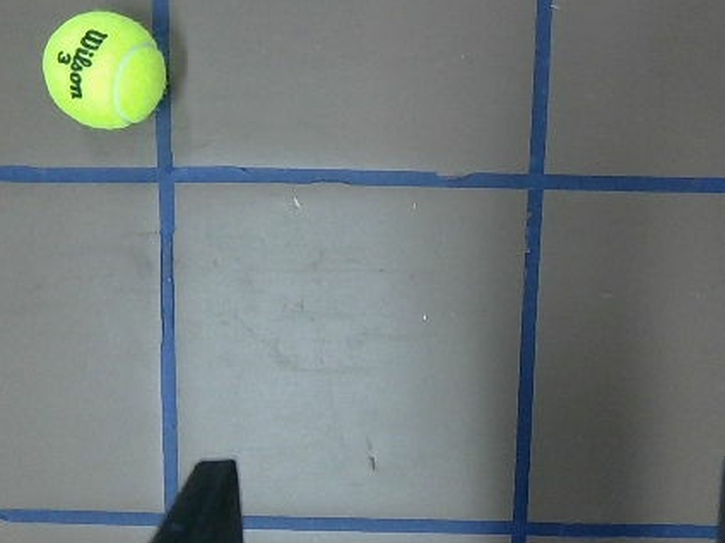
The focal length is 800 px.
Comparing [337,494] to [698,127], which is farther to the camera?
[337,494]

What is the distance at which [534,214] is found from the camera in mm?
514

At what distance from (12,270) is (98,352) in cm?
7.7

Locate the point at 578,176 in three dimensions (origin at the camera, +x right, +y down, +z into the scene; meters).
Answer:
(0.139, -0.061, 0.508)

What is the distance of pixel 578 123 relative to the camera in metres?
0.504

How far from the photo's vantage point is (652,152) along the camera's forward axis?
0.503 meters

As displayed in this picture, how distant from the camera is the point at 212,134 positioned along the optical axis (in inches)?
20.60

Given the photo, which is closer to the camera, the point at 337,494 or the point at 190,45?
the point at 190,45

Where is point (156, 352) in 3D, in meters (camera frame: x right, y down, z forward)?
(-0.137, 0.054, 0.546)

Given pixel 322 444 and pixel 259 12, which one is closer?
pixel 259 12

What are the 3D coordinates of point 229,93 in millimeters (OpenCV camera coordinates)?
(-84, -114, 519)

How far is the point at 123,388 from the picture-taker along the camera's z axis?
0.551 meters

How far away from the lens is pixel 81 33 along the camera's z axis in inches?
18.43

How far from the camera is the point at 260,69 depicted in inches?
20.28

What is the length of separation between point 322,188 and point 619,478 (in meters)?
0.281

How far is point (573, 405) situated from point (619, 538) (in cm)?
10.2

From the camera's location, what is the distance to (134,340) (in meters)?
0.546

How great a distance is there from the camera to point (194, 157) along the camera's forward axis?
1.726 feet

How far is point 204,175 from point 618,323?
288 mm

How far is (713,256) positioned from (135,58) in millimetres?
379

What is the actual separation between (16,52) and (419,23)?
25.6cm
